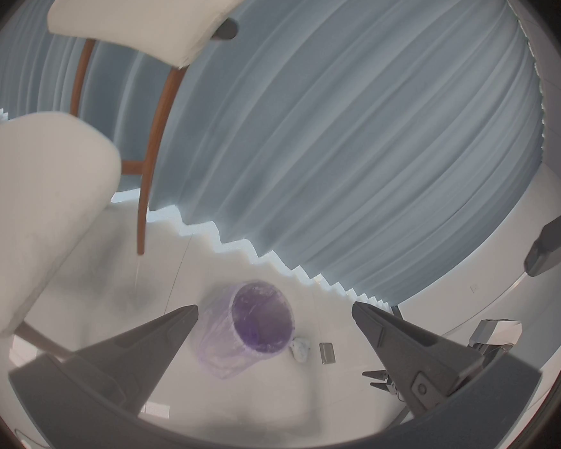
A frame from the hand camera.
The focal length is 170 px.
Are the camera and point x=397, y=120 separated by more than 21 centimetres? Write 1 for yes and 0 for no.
1

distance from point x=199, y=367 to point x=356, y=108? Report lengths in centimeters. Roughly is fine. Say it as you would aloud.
one hundred three centimetres

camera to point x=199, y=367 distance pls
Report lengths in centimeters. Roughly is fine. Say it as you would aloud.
forty centimetres

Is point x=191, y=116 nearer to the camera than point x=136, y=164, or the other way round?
point x=136, y=164

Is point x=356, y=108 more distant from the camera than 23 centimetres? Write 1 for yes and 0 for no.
1

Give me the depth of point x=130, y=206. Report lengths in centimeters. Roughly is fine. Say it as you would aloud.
fifty-seven centimetres

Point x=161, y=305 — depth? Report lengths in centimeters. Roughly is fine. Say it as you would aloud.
forty-five centimetres

